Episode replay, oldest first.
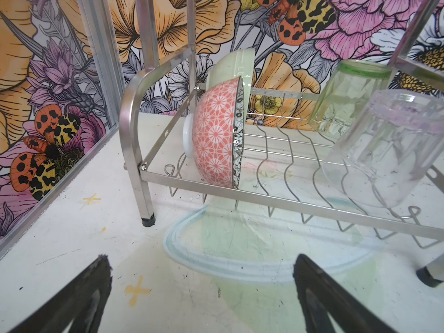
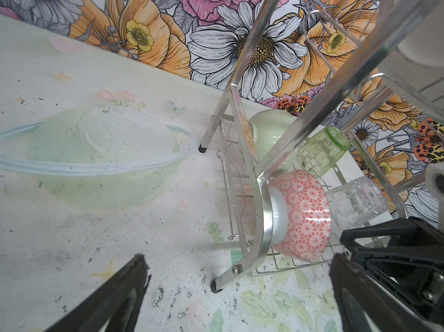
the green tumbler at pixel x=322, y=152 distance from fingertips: 348 millimeters
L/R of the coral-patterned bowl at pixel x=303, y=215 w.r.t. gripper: right
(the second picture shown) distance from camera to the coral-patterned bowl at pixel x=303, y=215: 209 millimeters
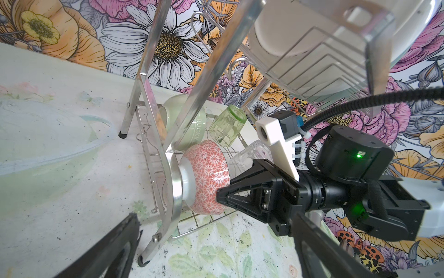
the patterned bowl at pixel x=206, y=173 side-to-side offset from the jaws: left by 12 millimeters
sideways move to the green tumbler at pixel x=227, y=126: right by 33 millimeters
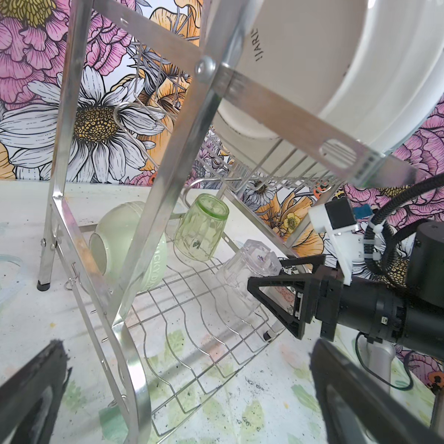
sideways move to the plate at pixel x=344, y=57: right by 100 millimeters
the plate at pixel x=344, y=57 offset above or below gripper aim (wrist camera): up by 99 millimeters
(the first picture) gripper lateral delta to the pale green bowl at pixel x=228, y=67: right by 38 millimeters
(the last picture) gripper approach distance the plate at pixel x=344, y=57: 119 millimeters
